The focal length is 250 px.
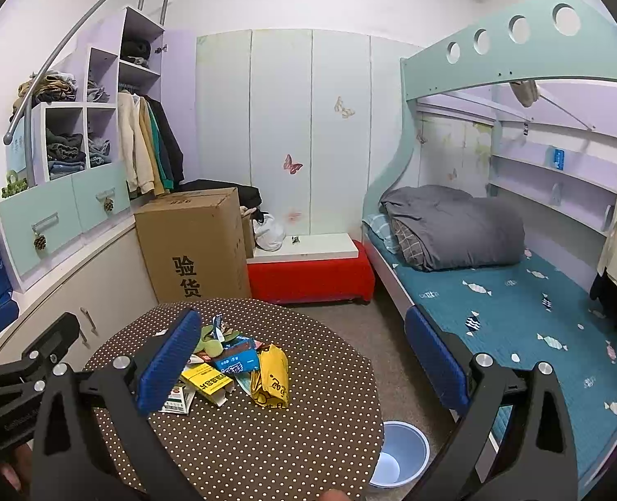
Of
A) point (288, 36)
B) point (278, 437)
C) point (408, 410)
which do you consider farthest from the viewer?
point (288, 36)

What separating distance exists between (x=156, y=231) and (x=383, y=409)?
128.6cm

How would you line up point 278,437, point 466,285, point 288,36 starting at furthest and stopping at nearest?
point 288,36
point 466,285
point 278,437

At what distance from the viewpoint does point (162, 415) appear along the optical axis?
11.47 inches

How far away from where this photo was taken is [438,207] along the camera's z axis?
4.510 feet

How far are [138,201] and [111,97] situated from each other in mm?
597

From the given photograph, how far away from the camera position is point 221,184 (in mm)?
1505

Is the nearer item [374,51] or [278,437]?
[278,437]

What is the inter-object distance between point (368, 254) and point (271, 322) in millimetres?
1310

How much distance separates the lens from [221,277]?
110.8 centimetres

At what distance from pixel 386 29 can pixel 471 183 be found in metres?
1.368

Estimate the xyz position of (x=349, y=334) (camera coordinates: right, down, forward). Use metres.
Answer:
(0.240, 0.494, 1.420)

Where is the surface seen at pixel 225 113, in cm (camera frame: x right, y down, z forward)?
(-53.8, -89.0, 141.4)

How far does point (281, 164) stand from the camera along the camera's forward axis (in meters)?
1.598

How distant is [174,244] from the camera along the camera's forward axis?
1008mm

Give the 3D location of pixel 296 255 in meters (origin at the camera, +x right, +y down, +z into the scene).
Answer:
(-0.070, 0.031, 1.528)

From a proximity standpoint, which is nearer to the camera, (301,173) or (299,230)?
(301,173)

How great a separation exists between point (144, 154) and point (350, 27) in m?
1.532

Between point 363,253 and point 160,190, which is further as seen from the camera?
point 363,253

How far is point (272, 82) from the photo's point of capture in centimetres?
136.0

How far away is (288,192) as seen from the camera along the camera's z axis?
168.4cm

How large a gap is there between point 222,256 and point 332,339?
0.738 metres

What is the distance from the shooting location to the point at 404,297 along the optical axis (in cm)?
113.7
